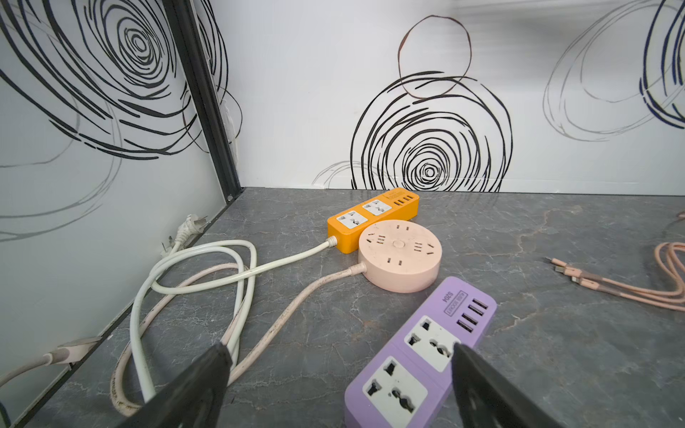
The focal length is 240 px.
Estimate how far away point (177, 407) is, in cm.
6.5
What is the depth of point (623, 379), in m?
0.195
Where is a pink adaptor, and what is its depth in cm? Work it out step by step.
Position in the image: (400, 248)
Edge pixels: (358, 252), (440, 260)
Size in the image = √((440 - 358)² + (260 - 252)²) = 82 px
True size ≈ 9.5 cm
Depth = focal length × true size / size in the image = 240 × 9.5 / 82 = 27.8 cm
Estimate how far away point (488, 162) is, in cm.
47.9
